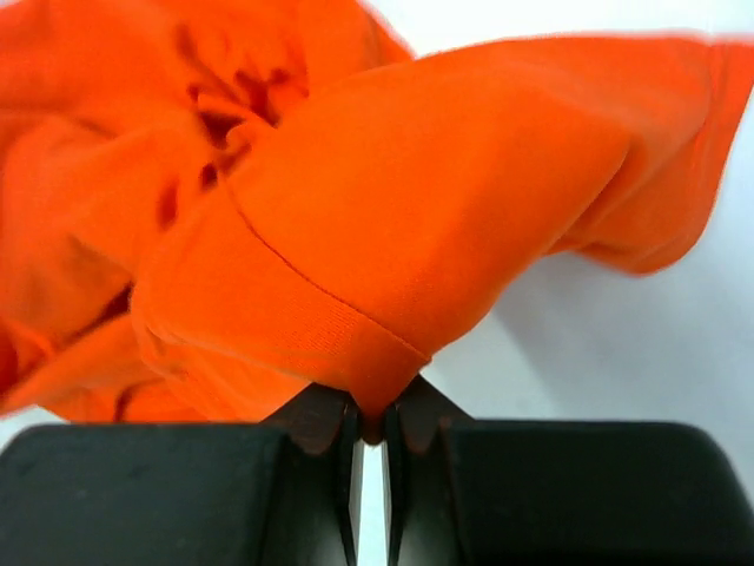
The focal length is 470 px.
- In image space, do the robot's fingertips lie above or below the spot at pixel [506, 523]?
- Above.
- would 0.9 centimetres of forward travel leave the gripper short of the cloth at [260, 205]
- Yes.
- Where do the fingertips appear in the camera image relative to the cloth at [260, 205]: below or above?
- Below.
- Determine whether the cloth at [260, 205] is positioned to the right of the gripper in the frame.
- No.
